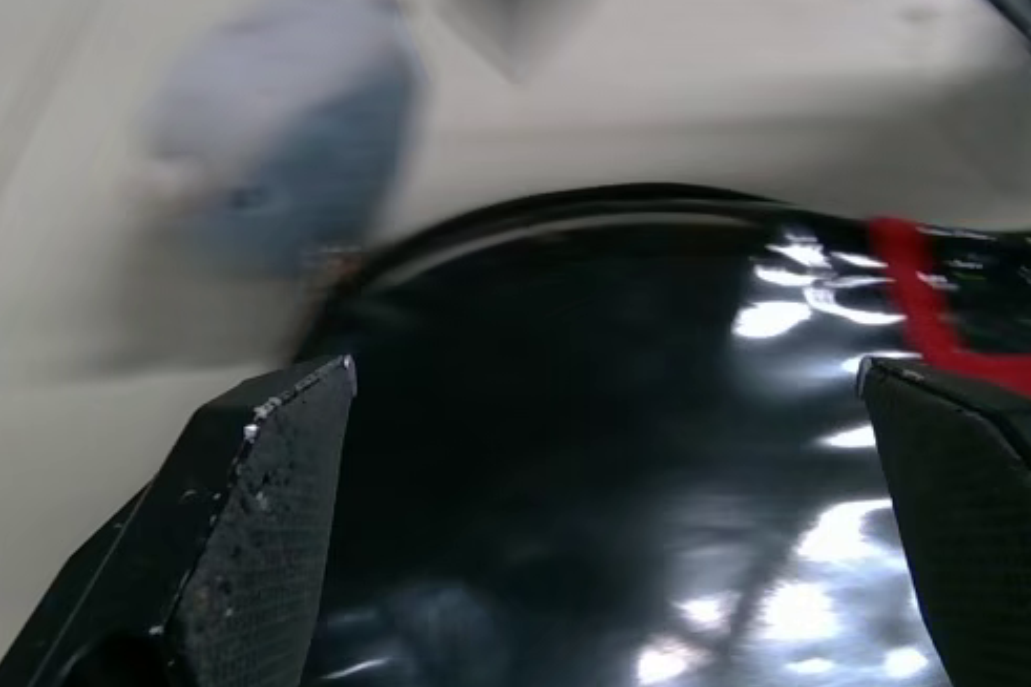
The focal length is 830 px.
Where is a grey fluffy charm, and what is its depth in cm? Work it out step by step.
Position in the image: (288, 129)
Opposite edges: (149, 123), (405, 140)
Size in pixels = √((405 − 149)² + (140 − 123)²) = 257 px
Actual size ≈ 6.6 cm
Distance from the camera = focal length × actual size ÷ size in pixels = 830 × 6.6 ÷ 257 = 21.3 cm
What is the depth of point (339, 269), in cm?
21.0
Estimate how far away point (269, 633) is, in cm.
7.2
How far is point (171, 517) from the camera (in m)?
0.064
